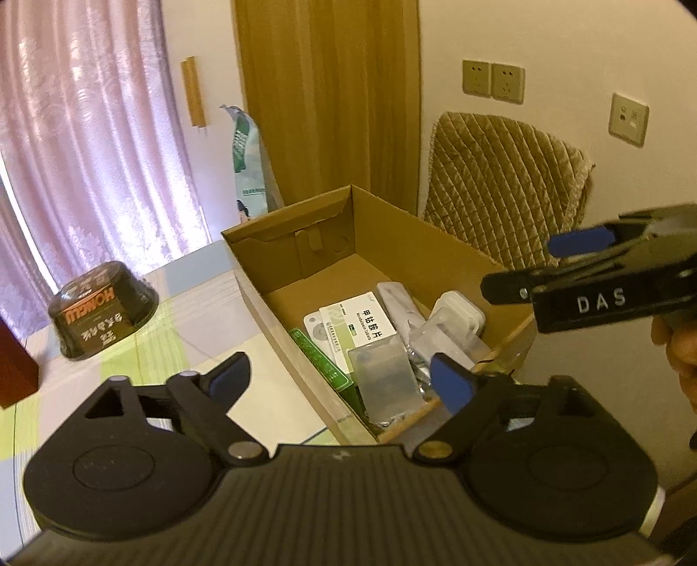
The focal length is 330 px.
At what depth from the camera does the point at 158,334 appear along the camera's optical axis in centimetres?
43.2

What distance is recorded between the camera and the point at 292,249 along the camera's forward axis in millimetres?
471

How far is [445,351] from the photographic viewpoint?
323 millimetres

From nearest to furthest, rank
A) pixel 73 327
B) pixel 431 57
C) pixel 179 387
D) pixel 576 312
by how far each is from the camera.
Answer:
1. pixel 179 387
2. pixel 576 312
3. pixel 73 327
4. pixel 431 57

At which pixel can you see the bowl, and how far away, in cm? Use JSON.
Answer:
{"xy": [102, 311], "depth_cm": 39.4}

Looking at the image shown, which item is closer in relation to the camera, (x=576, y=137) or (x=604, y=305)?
(x=604, y=305)

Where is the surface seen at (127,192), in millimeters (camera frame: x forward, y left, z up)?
(1110, 891, 357)

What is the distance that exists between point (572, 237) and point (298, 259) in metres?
0.376

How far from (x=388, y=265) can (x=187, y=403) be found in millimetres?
428

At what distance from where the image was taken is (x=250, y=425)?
1.052ft

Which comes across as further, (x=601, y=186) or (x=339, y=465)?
(x=601, y=186)

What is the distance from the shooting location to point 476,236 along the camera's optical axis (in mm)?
753

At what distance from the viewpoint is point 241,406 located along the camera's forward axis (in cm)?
33.9

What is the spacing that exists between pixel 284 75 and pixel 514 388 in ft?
2.127

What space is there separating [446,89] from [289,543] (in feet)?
2.938

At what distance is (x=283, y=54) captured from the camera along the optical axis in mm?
514

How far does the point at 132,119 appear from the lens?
970 mm

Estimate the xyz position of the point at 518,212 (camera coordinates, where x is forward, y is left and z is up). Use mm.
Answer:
(636, -391, 146)
